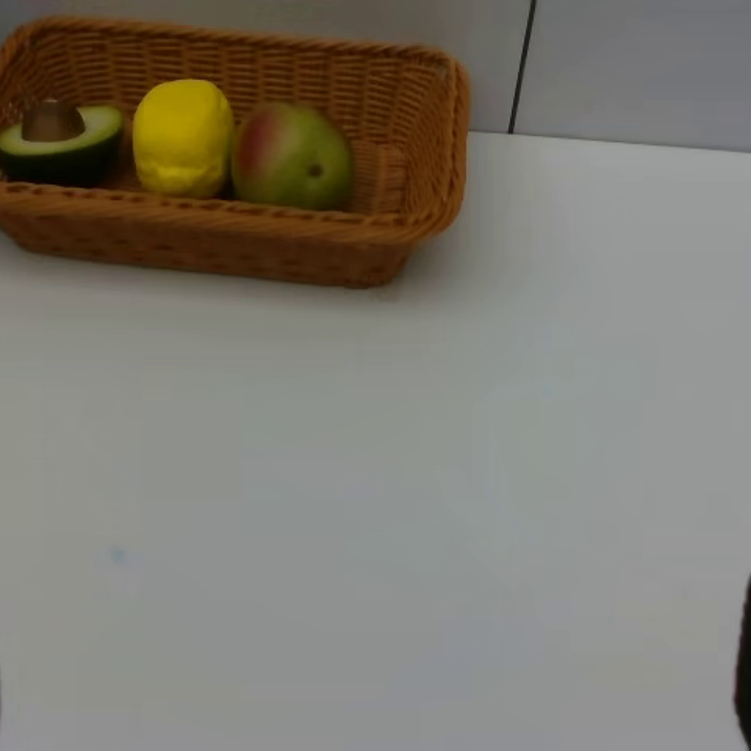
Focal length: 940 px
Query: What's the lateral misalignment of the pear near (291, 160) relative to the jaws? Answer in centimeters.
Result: 3 centimeters to the left.
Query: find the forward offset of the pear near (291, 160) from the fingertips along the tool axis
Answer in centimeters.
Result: 40 centimeters.
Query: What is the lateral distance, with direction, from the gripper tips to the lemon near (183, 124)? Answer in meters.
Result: 0.09 meters to the left.
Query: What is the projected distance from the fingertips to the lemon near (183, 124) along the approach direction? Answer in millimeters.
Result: 430 millimeters.
